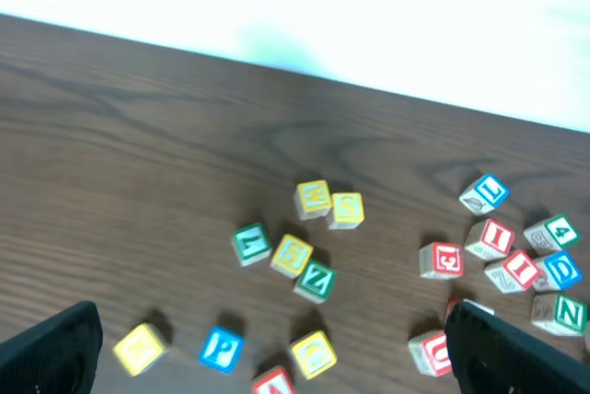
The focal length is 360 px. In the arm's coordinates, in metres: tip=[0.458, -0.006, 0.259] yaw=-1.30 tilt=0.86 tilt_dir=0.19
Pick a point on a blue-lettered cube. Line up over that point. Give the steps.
Blue-lettered cube: pixel (220, 355)
Where the gripper would land: (245, 338)
Offset right in the picture ≈ -0.021 m
Offset up in the picture ≈ -0.014 m
Picture right, in the arm's axes = (cos(yaw), sin(yaw)) = (cos(-1.30), sin(-1.30)) = (0.267, -0.964)
Picture up, in the arm's axes = (-sin(yaw), cos(yaw)) = (0.964, 0.267)
Move = offset right * picture right + offset up * picture up = -0.021 * (0.267, -0.964) + (-0.014) * (0.964, 0.267) = (-0.019, 0.017) m
Target = tip + move = (0.458, -0.006) + (-0.019, 0.017) = (0.439, 0.011) m
Distance to move = sqrt((-0.019)^2 + 0.017^2) = 0.025 m
Lined up to begin with (within 0.02 m)? 0.025 >= 0.02, so no
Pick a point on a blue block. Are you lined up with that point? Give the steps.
Blue block: pixel (490, 187)
Where the gripper would land: (245, 338)
Offset right in the picture ≈ 0.255 m
Offset up in the picture ≈ 0.150 m
Picture right, in the arm's axes = (cos(yaw), sin(yaw)) = (cos(-1.30), sin(-1.30)) = (0.267, -0.964)
Picture up, in the arm's axes = (-sin(yaw), cos(yaw)) = (0.964, 0.267)
Move = offset right * picture right + offset up * picture up = 0.255 * (0.267, -0.964) + 0.150 * (0.964, 0.267) = (0.213, -0.206) m
Target = tip + move = (0.458, -0.006) + (0.213, -0.206) = (0.671, -0.212) m
Distance to move = sqrt(0.213^2 + (-0.206)^2) = 0.296 m
Lined up (within 0.02 m)? 0.296 >= 0.02, so no
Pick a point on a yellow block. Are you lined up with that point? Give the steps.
Yellow block: pixel (140, 348)
Where the gripper would land: (245, 338)
Offset right in the picture ≈ -0.089 m
Offset up in the picture ≈ -0.010 m
Picture right, in the arm's axes = (cos(yaw), sin(yaw)) = (cos(-1.30), sin(-1.30)) = (0.267, -0.964)
Picture up, in the arm's axes = (-sin(yaw), cos(yaw)) = (0.964, 0.267)
Move = offset right * picture right + offset up * picture up = -0.089 * (0.267, -0.964) + (-0.010) * (0.964, 0.267) = (-0.033, 0.083) m
Target = tip + move = (0.458, -0.006) + (-0.033, 0.083) = (0.425, 0.077) m
Distance to move = sqrt((-0.033)^2 + 0.083^2) = 0.089 m
Lined up (within 0.02 m)? 0.089 >= 0.02, so no
